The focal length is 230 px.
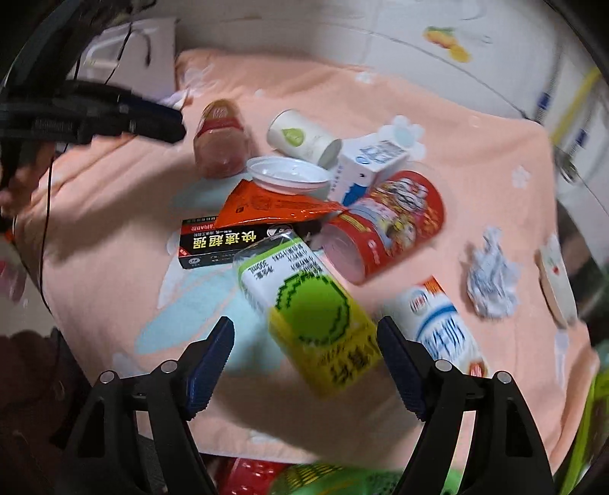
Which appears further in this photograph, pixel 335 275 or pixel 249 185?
pixel 249 185

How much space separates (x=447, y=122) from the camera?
33.1cm

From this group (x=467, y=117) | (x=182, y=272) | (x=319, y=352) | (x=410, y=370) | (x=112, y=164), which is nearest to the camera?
(x=410, y=370)

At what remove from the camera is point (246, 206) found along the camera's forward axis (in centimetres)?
19.5

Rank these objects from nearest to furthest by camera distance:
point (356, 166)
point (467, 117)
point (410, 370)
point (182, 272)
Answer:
point (410, 370) < point (182, 272) < point (356, 166) < point (467, 117)

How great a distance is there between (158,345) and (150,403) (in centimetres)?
11.9

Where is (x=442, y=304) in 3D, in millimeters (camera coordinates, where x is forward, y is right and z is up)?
(158, 109, -35)

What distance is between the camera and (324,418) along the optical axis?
0.446ft

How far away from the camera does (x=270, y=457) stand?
0.12 m

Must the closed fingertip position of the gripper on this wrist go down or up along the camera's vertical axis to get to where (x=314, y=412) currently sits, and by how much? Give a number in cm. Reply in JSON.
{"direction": "down", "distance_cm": 7.0}

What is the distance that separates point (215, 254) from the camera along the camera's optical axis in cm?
18.1

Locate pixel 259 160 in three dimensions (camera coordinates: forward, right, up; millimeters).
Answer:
(265, -55, 121)

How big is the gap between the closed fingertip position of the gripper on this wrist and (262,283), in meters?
0.04

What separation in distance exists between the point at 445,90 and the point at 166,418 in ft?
1.83

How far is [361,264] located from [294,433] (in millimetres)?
132

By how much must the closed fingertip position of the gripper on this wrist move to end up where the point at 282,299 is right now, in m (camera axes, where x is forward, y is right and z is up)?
(0.009, -0.014, 0.012)

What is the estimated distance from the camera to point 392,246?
17.2 centimetres

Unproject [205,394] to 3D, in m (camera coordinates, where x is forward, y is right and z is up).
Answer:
(0.066, -0.034, -0.047)

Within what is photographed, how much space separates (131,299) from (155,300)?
2.6 centimetres

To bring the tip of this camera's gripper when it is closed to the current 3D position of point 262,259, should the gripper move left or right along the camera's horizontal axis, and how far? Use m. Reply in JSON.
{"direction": "left", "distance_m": 0.028}

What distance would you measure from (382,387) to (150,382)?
0.16m

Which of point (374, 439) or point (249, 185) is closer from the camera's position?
point (374, 439)

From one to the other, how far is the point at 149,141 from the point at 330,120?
33.8cm

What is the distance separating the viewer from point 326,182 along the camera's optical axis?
0.763ft

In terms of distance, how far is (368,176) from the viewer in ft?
0.69

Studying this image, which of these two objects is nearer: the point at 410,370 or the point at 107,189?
the point at 410,370

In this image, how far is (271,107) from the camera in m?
0.41
